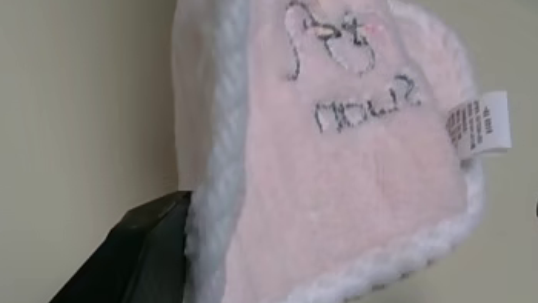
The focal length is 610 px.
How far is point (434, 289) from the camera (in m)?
0.199
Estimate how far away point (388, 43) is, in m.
0.220
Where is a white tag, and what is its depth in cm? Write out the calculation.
Location: (480, 119)
Opposite edges: (449, 134), (507, 119)
Size in the image = sqrt((507 - 449)**2 + (134 - 119)**2) = 60 px
True size ~ 2.2 cm
Depth = focal length * true size / size in the image = 610 * 2.2 / 60 = 22.4 cm
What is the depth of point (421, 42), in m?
0.253
